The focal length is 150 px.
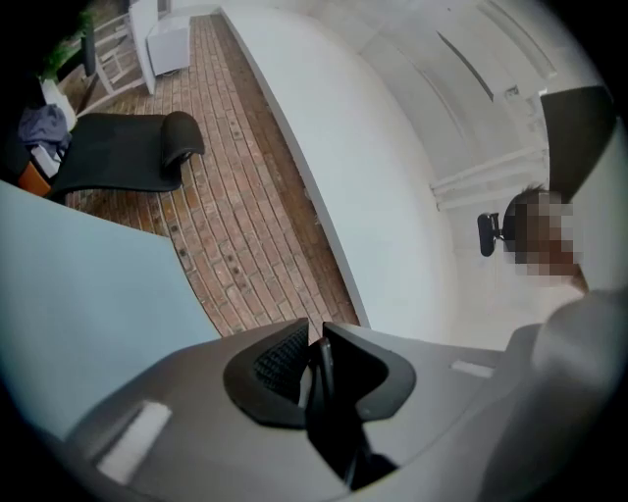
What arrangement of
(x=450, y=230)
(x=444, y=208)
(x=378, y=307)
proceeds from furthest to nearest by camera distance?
(x=450, y=230)
(x=444, y=208)
(x=378, y=307)

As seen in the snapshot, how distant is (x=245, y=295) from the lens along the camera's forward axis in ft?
2.03

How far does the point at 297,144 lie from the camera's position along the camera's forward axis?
0.63 meters

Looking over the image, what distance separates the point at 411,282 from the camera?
934 millimetres

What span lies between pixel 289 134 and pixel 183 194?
0.58 metres

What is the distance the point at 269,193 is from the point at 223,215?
24.2cm

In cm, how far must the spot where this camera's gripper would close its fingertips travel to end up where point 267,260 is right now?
60.4

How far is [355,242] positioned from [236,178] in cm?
65.6

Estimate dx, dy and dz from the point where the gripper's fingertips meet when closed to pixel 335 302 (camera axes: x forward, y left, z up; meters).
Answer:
(0.713, -0.117, -0.257)

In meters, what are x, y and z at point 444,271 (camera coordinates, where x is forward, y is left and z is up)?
(1.244, -1.358, -0.231)

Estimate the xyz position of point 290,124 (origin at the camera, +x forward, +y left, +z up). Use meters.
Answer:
(0.607, 0.113, 0.626)

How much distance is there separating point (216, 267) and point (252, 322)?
30.0cm

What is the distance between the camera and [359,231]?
28.95 inches

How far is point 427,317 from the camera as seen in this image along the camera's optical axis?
1.05 metres

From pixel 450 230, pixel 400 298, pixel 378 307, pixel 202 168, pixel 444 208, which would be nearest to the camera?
pixel 202 168

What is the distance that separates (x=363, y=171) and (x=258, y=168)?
584 mm

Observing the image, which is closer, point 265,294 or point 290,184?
point 265,294

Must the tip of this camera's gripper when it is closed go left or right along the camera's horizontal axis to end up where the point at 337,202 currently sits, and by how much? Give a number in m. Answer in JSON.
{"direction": "right", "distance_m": 0.104}

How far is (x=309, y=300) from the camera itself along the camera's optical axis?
0.76m

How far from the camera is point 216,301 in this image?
0.56 metres

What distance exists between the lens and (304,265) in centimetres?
75.3

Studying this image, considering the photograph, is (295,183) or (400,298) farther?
(400,298)

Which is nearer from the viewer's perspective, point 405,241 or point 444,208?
point 405,241

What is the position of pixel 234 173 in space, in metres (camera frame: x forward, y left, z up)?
(0.616, 0.381, 0.365)

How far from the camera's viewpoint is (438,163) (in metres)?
1.21

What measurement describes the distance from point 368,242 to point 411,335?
876 mm

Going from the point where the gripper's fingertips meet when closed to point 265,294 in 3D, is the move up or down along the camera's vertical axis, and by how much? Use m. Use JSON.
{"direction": "down", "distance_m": 0.160}
